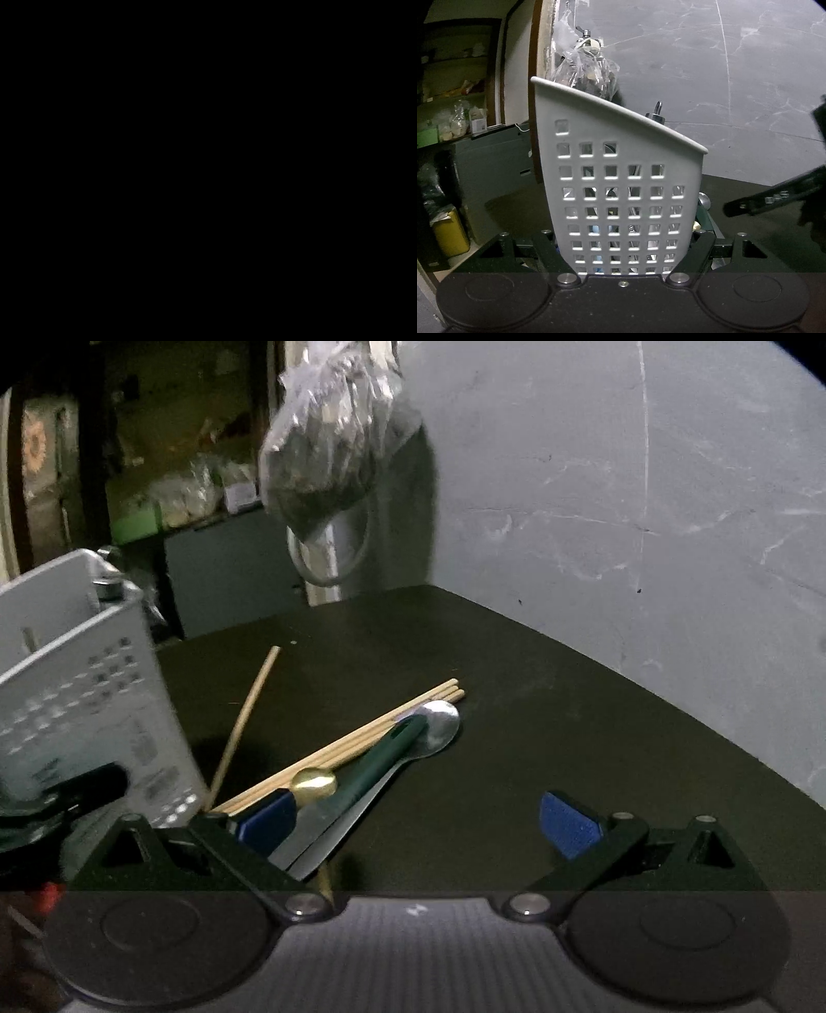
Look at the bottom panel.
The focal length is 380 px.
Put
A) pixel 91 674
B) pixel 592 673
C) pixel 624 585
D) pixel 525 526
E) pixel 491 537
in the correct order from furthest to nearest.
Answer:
pixel 491 537 → pixel 525 526 → pixel 592 673 → pixel 624 585 → pixel 91 674

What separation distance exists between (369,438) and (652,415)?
345mm

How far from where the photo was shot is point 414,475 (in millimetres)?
560

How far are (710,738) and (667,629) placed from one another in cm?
10.2

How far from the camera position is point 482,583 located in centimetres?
50.5

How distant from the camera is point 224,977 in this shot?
0.107ft

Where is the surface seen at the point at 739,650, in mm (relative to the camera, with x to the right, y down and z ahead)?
(253, -40, 222)

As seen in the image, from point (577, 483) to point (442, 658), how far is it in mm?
229

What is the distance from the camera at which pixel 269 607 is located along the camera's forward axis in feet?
3.652

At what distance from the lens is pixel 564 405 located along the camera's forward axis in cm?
27.5

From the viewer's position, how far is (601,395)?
0.776ft

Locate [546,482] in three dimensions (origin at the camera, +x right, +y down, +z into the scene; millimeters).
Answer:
(135, -232, 344)

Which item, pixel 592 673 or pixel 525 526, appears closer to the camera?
pixel 592 673

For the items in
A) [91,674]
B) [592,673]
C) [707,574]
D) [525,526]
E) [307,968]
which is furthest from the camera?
[525,526]

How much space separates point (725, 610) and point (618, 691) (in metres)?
0.126

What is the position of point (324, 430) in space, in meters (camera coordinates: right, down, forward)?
(-0.123, -0.350, 0.392)

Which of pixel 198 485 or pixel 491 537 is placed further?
pixel 198 485

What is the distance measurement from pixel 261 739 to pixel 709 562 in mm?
383

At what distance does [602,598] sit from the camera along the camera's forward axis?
340 millimetres

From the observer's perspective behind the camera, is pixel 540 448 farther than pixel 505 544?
No

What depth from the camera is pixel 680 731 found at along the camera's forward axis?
259 millimetres

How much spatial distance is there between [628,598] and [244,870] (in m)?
0.363

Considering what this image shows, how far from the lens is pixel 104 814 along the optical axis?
14.3 centimetres
